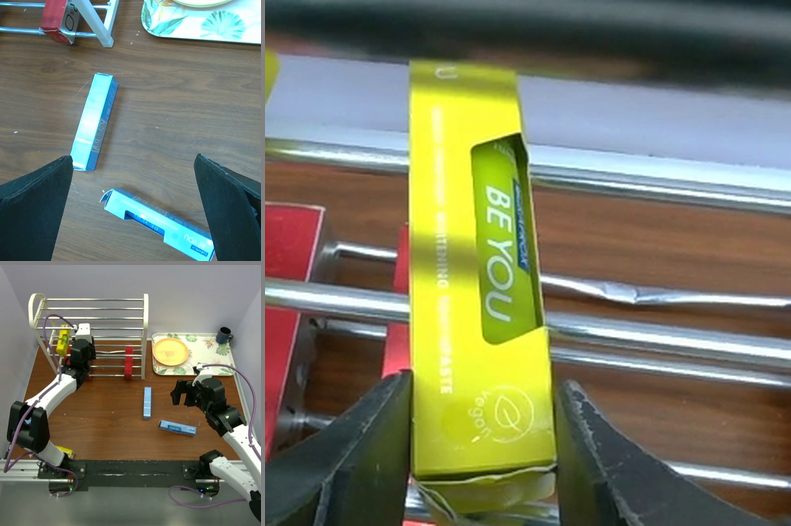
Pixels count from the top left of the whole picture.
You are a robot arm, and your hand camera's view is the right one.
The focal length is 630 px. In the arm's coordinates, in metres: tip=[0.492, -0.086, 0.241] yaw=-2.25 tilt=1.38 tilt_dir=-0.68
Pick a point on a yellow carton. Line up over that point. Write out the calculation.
Yellow carton: pixel (478, 304)
Going straight down, the gripper lands at: (484, 394)
Offset right in the picture ≈ -0.001 m
Offset up in the picture ≈ 0.021 m
Picture right, in the arm's axes = (cos(yaw), sin(yaw)) = (cos(-2.25), sin(-2.25)) = (-0.628, -0.778)
Picture up, in the arm's axes = (-sin(yaw), cos(yaw)) = (0.778, -0.628)
Move = offset right × picture right + offset up × picture up = -0.001 × (-0.628, -0.778) + 0.021 × (0.778, -0.628) = (0.017, -0.012) m
New position = tip + move = (0.492, -0.086) + (0.017, -0.012) = (0.509, -0.098) m
Distance to move = √(0.017² + (-0.012)²) = 0.021 m
Lined up to begin with (within 0.02 m)? 0.021 ≥ 0.02, so no
